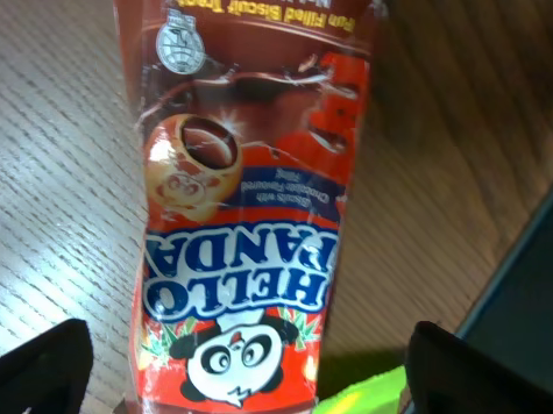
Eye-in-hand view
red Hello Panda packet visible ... True
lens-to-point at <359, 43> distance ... 0.097 m
